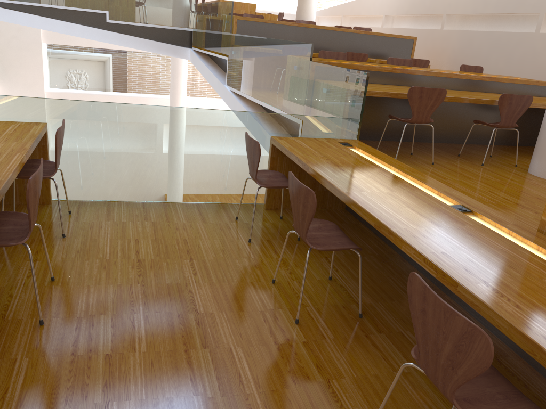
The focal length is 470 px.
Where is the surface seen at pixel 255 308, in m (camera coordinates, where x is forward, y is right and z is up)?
(2.48, -0.09, -0.54)

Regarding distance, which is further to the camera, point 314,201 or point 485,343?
point 314,201

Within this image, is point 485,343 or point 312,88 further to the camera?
point 312,88

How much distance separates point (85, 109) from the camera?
3.44 metres

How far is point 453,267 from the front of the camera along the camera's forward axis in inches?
69.7

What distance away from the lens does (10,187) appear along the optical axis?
11.2 ft

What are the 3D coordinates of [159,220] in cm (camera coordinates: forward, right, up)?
(345, -83, -12)

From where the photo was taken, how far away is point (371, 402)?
6.27 ft

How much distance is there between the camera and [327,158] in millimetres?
3200

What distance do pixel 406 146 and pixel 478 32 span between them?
3.90m

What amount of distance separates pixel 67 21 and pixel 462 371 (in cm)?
962

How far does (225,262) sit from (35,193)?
122 centimetres

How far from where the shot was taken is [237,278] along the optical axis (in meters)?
2.76

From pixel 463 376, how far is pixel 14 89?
46.0 feet

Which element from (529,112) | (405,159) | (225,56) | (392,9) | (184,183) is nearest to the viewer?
(184,183)

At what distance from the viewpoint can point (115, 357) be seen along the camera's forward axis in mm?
2011

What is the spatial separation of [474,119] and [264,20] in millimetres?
3513

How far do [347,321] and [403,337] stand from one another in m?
0.29

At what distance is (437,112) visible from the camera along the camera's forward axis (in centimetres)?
533

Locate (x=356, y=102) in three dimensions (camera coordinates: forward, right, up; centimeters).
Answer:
(396, 70, 86)

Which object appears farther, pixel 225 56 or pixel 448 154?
pixel 225 56

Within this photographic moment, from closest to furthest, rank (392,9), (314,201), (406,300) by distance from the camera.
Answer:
(314,201) → (406,300) → (392,9)

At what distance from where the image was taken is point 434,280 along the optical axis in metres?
2.94
